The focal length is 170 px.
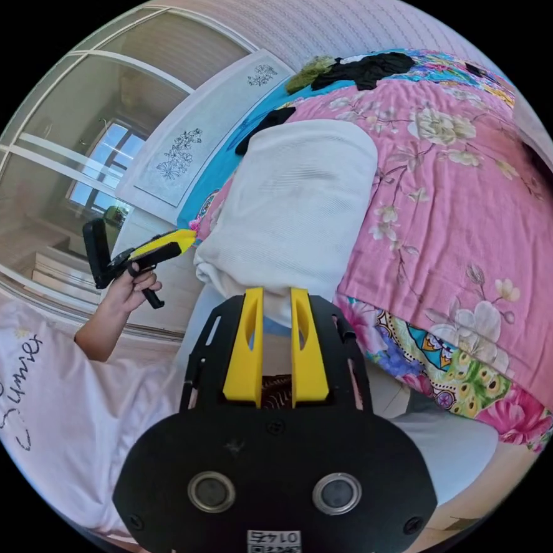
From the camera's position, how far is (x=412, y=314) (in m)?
0.176

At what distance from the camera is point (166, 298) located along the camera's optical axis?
4.126 feet

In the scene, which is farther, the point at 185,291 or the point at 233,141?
the point at 185,291

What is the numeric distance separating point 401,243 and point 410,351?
0.482ft

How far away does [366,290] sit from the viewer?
0.224 m

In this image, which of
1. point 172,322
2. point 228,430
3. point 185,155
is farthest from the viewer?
point 172,322

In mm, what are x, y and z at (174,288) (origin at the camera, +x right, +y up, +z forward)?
(-834, -91, 1292)

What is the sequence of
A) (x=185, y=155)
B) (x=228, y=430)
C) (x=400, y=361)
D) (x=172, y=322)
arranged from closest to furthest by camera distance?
(x=228, y=430) → (x=400, y=361) → (x=185, y=155) → (x=172, y=322)

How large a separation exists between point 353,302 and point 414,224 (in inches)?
5.75

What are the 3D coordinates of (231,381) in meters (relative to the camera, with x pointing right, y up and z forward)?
(-0.018, -0.041, 0.060)

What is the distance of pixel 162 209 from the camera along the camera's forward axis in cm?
93.4

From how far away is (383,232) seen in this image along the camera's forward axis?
222mm

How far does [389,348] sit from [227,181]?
75.2 cm

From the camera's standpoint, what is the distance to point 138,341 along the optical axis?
1.065 meters

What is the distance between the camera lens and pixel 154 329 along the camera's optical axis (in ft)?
4.130

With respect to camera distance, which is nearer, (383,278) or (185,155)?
(383,278)

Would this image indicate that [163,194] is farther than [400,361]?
Yes

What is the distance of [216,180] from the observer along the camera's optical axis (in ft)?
2.649

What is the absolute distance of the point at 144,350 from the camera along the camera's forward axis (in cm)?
104.9

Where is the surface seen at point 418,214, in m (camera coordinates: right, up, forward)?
(0.201, 0.092, 0.194)

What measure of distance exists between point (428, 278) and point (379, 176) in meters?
0.199

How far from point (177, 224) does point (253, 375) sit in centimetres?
117.8

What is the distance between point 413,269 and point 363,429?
0.214m
